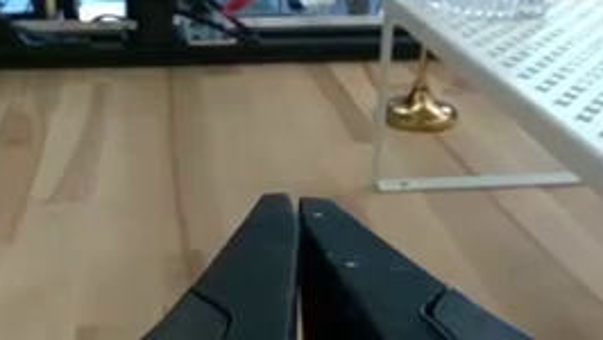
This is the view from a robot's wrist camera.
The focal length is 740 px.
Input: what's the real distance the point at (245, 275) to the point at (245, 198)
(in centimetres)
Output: 42.0 cm
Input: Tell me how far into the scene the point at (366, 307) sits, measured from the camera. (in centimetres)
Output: 7.3 cm
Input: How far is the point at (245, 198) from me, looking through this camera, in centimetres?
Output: 49.7 cm
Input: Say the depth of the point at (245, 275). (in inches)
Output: 3.1 in
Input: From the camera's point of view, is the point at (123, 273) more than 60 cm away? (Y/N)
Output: N
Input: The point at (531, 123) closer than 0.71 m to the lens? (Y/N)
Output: Y
